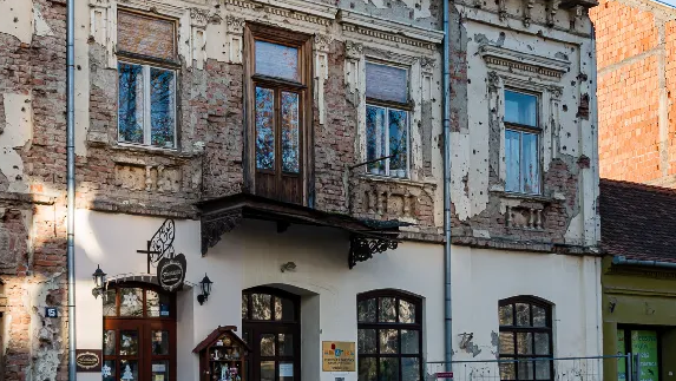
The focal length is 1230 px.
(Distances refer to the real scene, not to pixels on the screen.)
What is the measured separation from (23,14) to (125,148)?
211cm

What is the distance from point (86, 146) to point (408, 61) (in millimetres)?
5853

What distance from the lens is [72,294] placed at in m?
15.4

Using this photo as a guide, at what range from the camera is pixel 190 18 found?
1697cm

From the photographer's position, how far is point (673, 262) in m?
22.6

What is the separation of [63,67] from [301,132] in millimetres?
3848

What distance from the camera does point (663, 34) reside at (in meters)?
29.2

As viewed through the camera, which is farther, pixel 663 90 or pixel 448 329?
pixel 663 90

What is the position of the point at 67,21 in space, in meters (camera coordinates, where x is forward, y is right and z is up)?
(15.75, -3.43, 2.15)

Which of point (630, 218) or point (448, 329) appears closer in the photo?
point (448, 329)

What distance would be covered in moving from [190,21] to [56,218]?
3390 mm

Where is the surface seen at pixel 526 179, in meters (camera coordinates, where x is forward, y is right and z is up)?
(20.92, 3.23, 0.18)

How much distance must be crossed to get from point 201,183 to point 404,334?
438cm

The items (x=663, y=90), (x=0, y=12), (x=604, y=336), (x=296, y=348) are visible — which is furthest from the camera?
(x=663, y=90)

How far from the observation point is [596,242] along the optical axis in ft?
70.7

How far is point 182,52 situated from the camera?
55.2 ft

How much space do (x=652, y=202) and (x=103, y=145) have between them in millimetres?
13390

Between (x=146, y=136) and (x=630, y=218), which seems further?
(x=630, y=218)

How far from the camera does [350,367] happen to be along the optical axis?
59.9ft

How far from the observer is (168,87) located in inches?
663

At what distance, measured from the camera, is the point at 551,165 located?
21092 mm

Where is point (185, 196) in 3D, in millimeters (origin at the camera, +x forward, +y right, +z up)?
(16698, -2045, -76)

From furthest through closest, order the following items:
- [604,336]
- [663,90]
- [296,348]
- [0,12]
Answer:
1. [663,90]
2. [604,336]
3. [296,348]
4. [0,12]
